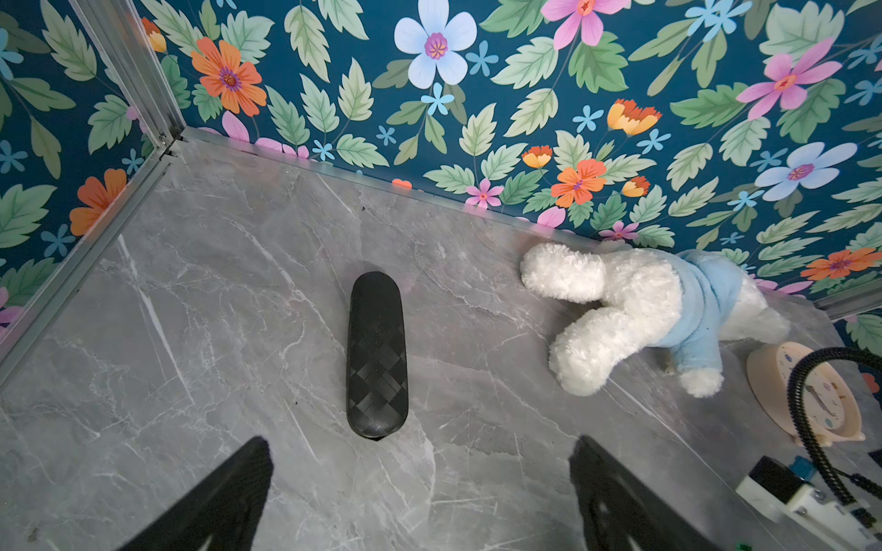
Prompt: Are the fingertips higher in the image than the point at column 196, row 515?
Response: yes

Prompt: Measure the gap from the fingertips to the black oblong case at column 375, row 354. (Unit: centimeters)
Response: 22.2 cm

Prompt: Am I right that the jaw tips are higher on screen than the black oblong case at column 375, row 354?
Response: no

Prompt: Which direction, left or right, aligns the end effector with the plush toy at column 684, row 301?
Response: right

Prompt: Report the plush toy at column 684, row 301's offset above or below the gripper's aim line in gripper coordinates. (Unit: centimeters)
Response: down by 9.5 cm

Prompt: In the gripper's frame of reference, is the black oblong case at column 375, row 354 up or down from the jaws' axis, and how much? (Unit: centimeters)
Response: down by 11.7 cm

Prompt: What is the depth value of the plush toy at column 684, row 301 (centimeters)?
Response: 35.3 cm

